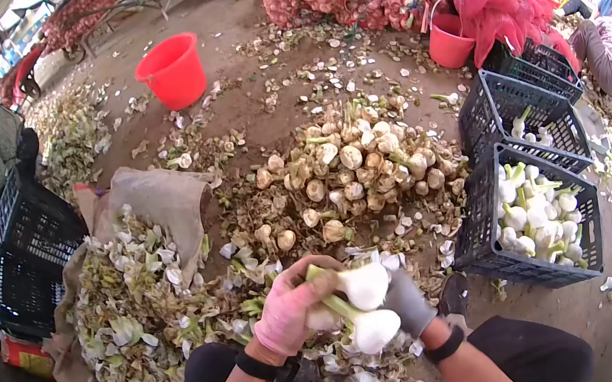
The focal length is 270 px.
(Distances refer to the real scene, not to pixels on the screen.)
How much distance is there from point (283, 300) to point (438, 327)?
20.6 centimetres

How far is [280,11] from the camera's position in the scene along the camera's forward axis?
1156 millimetres

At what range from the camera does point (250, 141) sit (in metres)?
0.947

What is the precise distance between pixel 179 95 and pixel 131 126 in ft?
1.354

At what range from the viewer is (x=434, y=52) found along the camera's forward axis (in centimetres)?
99.5

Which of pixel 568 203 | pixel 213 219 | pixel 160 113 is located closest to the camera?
pixel 568 203

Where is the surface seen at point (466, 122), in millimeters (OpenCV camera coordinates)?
(574, -256, 823)

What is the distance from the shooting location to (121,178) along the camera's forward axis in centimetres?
91.3

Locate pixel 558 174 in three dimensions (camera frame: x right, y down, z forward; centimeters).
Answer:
(72.4, -5.1, 51.5)

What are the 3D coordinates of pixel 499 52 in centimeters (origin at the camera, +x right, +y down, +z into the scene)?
(82.0, -62.3, 82.2)

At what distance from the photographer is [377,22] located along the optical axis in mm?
1139

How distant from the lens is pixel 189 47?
91.2 cm

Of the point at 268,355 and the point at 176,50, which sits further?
the point at 176,50

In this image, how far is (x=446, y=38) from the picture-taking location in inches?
35.42

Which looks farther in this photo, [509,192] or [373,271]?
[509,192]

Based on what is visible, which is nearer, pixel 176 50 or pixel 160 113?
pixel 176 50

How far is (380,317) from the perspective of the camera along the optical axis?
9.79 inches

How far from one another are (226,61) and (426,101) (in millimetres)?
984

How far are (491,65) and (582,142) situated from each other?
1.888ft

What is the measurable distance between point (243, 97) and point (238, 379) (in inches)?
40.84

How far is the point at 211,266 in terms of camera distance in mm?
761

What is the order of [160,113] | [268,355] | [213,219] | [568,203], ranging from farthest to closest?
[160,113], [213,219], [568,203], [268,355]

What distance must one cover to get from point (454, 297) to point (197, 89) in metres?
1.189
